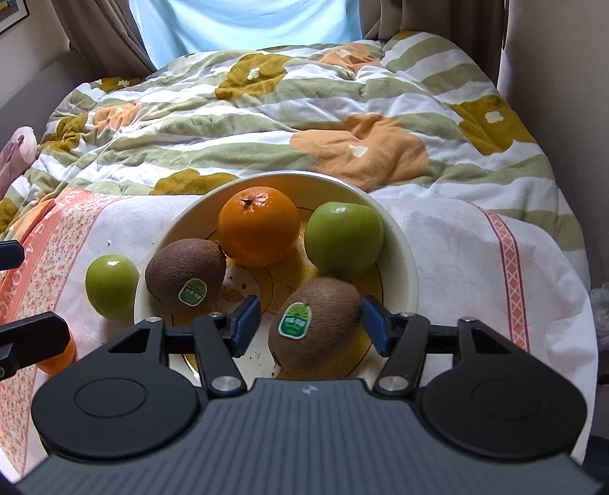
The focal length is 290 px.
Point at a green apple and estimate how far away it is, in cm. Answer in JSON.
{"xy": [343, 234], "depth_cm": 17.7}
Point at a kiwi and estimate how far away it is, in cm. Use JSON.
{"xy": [330, 303], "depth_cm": 12.8}
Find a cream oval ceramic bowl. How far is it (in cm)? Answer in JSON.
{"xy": [392, 281], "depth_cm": 18.3}
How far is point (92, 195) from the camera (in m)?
0.379
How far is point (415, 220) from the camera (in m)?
0.235
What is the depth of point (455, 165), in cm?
50.1
